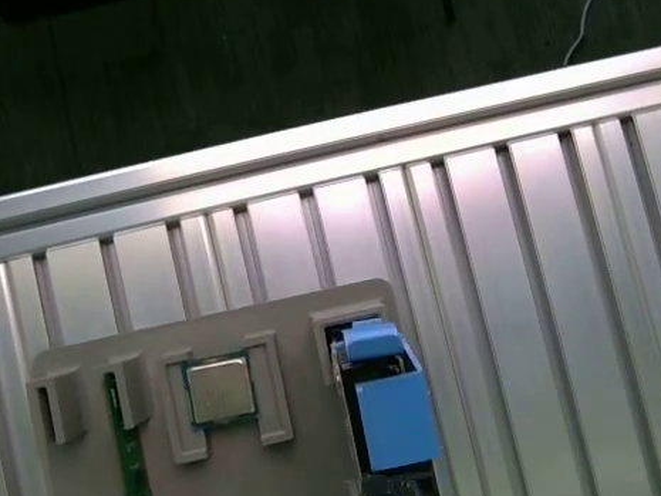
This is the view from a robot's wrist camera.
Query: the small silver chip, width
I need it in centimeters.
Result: 3.4 centimetres
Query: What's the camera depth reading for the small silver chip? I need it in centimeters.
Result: 29.8 centimetres
